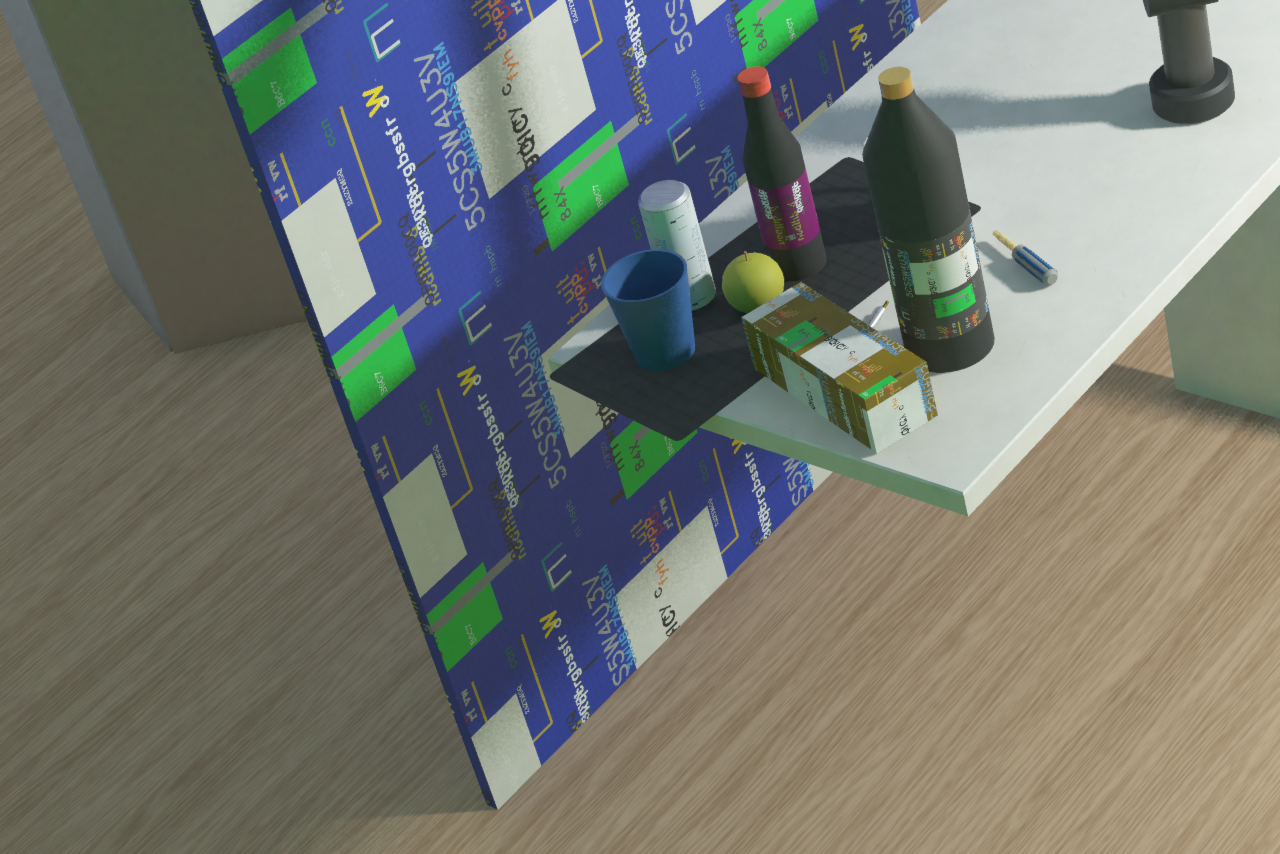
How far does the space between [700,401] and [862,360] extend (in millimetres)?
195

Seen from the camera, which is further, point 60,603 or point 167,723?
point 60,603

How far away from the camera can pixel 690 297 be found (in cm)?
297.3

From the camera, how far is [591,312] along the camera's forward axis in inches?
140.78

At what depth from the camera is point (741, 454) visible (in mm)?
3887

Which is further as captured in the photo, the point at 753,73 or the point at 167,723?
the point at 167,723

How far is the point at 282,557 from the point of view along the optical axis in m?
4.195

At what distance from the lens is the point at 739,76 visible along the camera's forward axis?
9.445ft

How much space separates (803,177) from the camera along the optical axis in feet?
9.622

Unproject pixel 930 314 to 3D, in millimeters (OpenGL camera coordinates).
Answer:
(275, 107, -2772)

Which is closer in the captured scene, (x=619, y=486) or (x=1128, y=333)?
(x=1128, y=333)

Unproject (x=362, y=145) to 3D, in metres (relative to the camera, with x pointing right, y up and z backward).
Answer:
(-0.304, 0.309, -3.206)

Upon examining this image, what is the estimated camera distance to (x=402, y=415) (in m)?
3.366

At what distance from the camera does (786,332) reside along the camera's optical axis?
2811 millimetres

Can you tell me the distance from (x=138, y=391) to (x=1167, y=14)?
2132 mm

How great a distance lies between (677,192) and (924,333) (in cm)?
30.5

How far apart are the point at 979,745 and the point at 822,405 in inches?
36.34

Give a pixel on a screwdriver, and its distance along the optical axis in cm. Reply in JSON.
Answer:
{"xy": [1029, 261], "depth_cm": 289.5}

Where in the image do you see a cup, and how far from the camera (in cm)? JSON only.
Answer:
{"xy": [652, 307], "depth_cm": 286.0}
